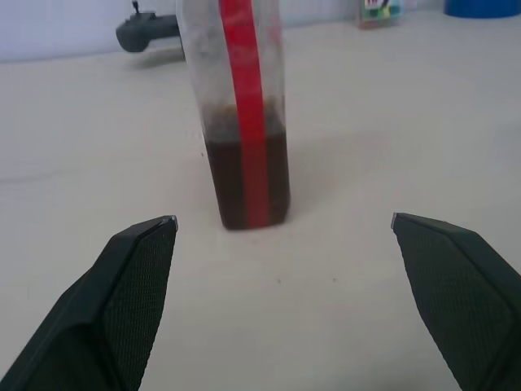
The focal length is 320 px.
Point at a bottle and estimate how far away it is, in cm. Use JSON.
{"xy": [232, 40], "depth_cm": 13.8}
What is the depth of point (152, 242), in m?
0.083
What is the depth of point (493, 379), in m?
0.061
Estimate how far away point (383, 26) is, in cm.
53.7
